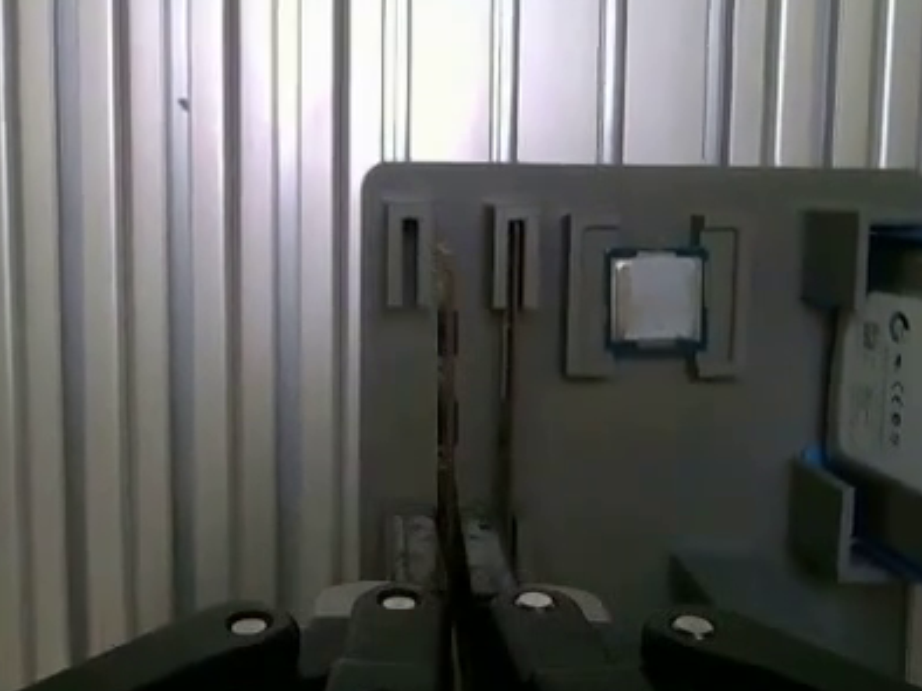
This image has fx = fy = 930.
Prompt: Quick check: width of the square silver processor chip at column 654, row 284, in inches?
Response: about 1.3 in

